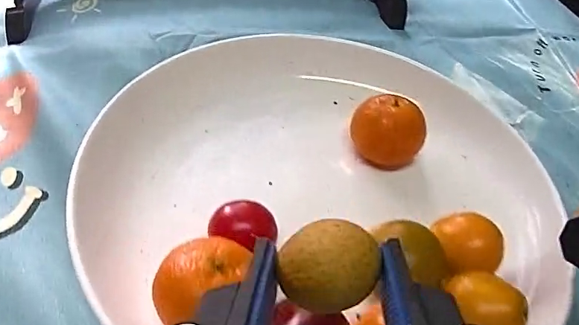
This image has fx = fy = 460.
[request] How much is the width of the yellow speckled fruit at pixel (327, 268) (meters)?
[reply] 0.026
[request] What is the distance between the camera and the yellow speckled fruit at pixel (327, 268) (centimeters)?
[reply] 10.7
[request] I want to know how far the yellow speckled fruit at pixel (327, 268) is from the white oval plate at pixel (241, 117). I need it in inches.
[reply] 7.2
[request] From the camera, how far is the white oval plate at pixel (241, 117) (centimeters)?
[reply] 27.7
